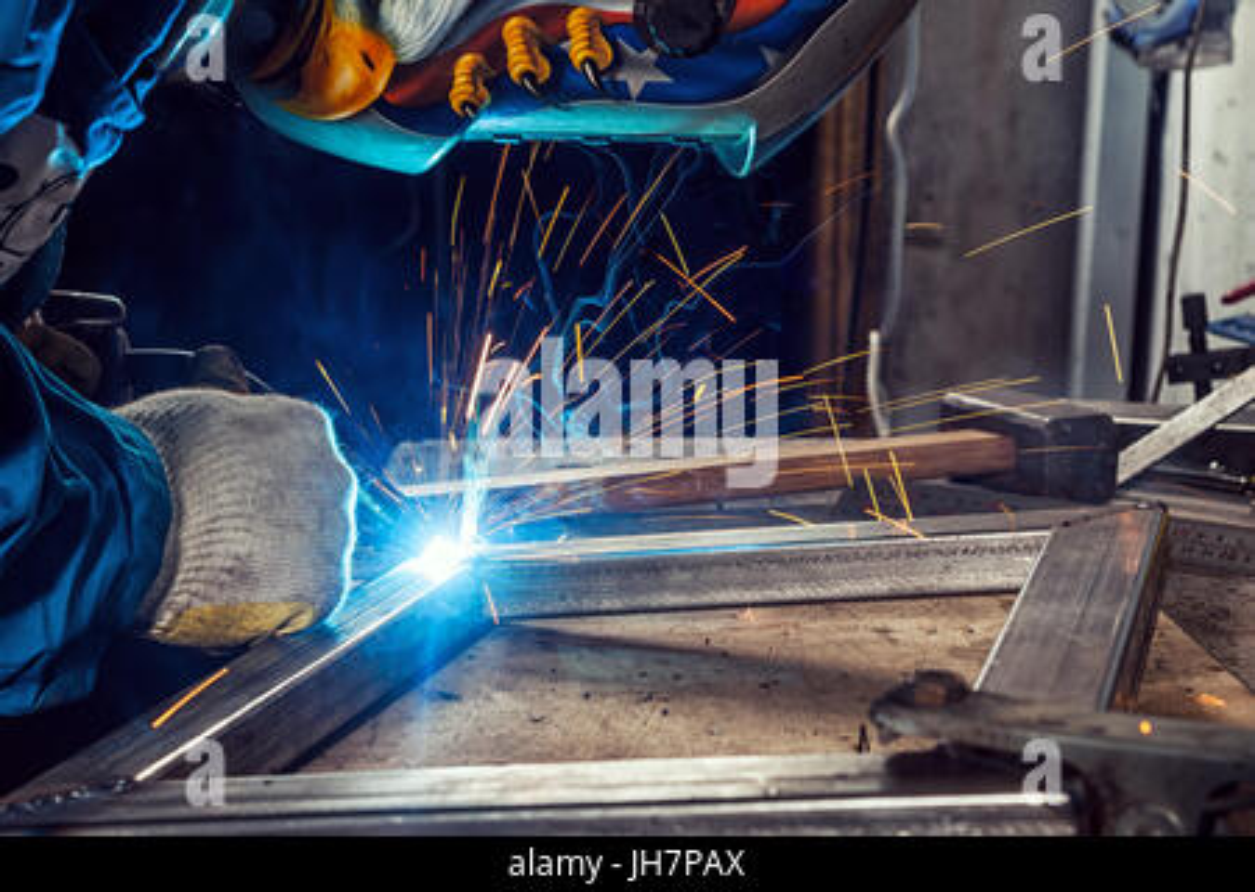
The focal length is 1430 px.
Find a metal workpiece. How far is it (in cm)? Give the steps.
Pixel: (768, 567)
Opposite edges: (489, 583), (1069, 517)
Span in pixels = √((1069 − 489)² + (583 − 517)²) = 584 px
Actual span ≈ 29.1 cm
Depth = focal length × actual span / span in pixels = 1430 × 29.1 / 584 = 71.3 cm
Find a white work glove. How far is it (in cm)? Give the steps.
Pixel: (246, 517)
Opposite edges: (241, 397), (249, 639)
Span in pixels = √((249 − 241)² + (639 − 397)²) = 242 px
Actual span ≈ 10.1 cm
Depth = focal length × actual span / span in pixels = 1430 × 10.1 / 242 = 59.7 cm
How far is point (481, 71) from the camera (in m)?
0.595
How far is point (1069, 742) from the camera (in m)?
0.449
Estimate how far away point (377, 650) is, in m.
0.608
